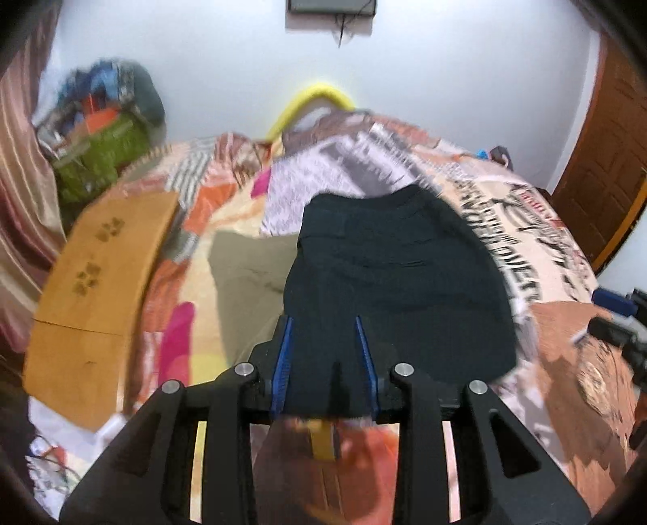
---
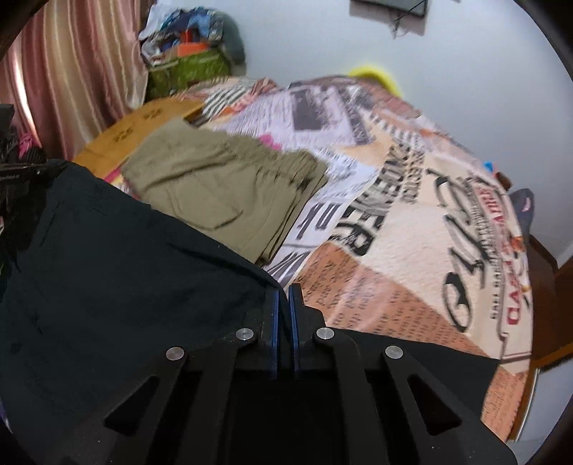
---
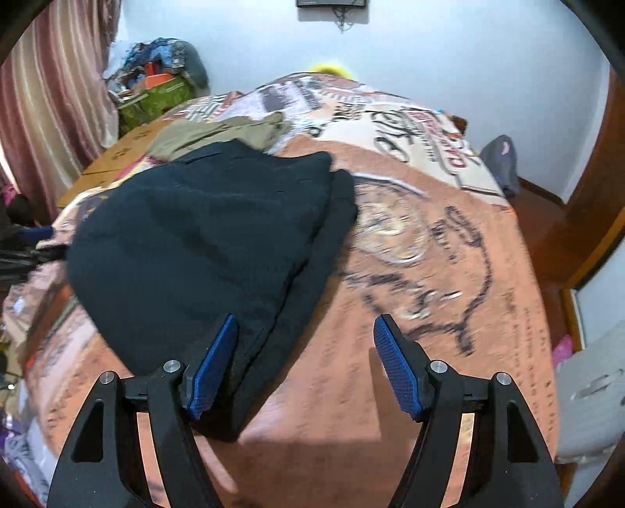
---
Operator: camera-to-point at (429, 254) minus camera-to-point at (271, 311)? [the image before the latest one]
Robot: 9.4cm
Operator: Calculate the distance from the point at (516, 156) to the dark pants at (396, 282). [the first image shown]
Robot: 195.8cm
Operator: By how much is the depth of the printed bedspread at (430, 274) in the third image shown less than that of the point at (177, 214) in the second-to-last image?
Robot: 3.8cm
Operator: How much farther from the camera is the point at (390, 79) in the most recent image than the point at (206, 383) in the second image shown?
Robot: 105.3cm
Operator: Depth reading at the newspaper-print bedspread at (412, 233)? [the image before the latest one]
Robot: 20.2cm
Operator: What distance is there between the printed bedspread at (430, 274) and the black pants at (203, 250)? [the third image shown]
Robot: 19.8cm
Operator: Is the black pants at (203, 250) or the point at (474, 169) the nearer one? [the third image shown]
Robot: The black pants at (203, 250)
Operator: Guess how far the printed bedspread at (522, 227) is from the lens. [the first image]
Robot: 34.3cm
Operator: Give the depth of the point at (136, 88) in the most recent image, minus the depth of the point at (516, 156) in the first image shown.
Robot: -33.5cm
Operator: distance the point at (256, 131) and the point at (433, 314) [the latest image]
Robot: 40.3cm
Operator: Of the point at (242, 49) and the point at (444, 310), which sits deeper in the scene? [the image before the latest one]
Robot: The point at (242, 49)
